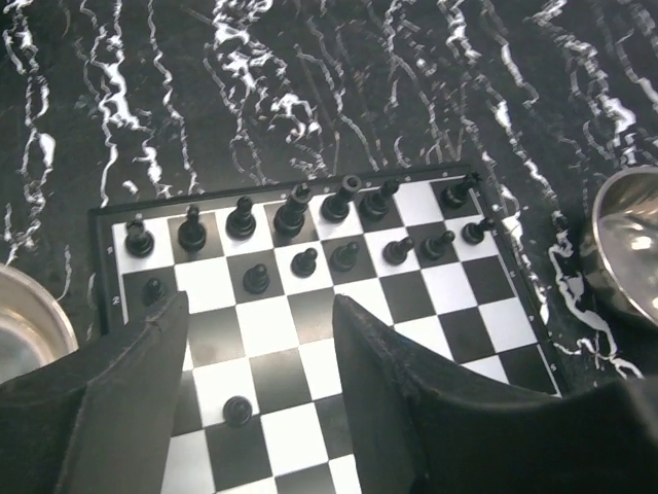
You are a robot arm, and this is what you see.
- Suppose a fan blew on the black-and-white checked chessboard @ (453,301) from the side that faces away from the centre of the picture. Which way would it get pushed, right or left?
- left
- If a grasp were aimed at the exact centre of this view, on which side of the steel bowl @ (644,249) would the gripper close, left or right?
- left
